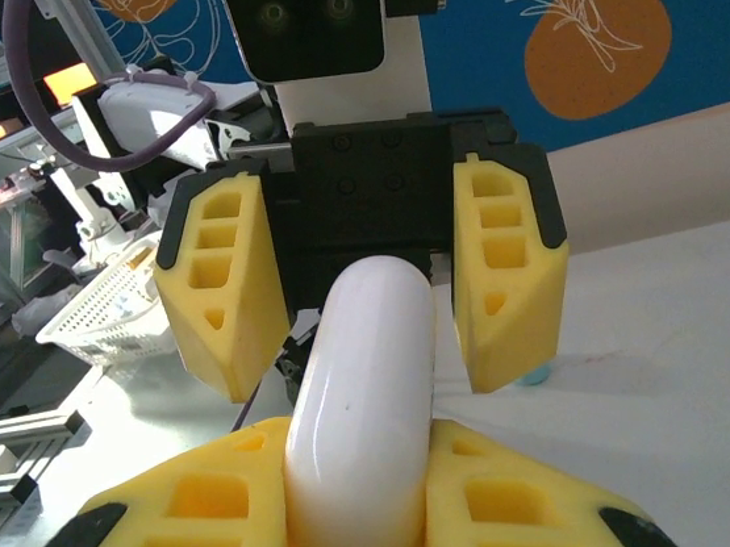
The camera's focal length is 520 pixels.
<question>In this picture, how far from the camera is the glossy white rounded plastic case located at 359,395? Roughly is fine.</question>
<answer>The z-distance from the camera to the glossy white rounded plastic case located at 359,395 is 7 cm.</answer>
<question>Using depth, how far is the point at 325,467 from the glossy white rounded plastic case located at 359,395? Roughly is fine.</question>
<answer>distance from the point at 325,467 to the glossy white rounded plastic case located at 359,395 is roughly 1 cm</answer>
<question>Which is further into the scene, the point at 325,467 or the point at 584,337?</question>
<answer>Of the two, the point at 325,467 and the point at 584,337, the farther is the point at 584,337.</answer>
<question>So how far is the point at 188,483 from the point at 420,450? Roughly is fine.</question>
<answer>From the point at 188,483 to the point at 420,450 it is 3 cm.</answer>
